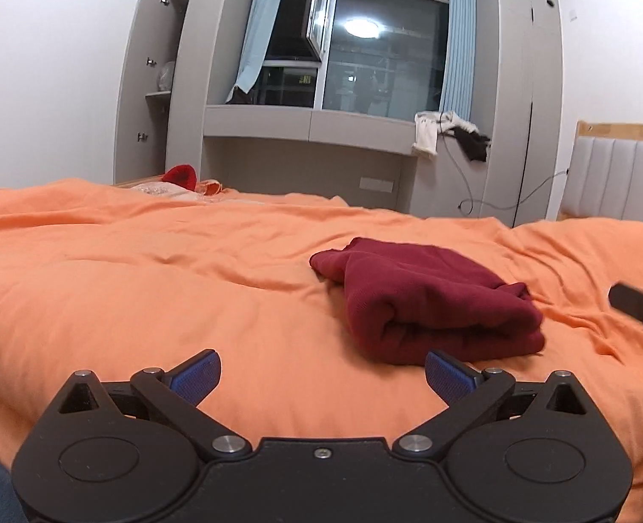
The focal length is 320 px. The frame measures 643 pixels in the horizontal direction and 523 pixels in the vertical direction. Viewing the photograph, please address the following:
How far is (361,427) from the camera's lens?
0.547 ft

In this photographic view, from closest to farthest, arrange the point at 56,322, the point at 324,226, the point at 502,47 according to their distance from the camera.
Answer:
the point at 56,322, the point at 324,226, the point at 502,47

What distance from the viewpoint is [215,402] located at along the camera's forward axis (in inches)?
6.61

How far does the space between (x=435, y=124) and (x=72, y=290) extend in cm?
193.0

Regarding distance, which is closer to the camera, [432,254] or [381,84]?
[432,254]

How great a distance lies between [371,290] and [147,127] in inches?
93.72

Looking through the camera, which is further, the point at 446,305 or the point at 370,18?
the point at 370,18

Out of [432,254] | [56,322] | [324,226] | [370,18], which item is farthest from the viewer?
[370,18]

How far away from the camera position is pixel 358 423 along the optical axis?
0.556 ft

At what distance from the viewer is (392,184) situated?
2362 mm

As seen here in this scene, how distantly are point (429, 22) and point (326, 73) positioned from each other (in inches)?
44.38

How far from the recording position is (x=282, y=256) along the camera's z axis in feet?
1.54

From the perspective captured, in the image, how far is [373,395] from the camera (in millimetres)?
192

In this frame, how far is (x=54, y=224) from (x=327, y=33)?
2541 millimetres

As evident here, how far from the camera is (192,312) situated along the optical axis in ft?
0.79

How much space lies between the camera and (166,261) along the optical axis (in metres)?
0.35

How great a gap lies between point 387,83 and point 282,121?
3.955 feet

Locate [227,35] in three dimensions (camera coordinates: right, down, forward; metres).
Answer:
(-0.661, -1.594, 1.756)

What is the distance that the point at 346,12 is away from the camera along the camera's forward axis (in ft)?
7.10

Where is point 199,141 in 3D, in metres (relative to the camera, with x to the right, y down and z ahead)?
(-0.785, -0.780, 1.861)

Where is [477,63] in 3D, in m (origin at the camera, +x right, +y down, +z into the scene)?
(1.153, -1.506, 1.849)

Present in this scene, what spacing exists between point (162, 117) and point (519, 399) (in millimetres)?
2639

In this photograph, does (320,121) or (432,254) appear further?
(320,121)
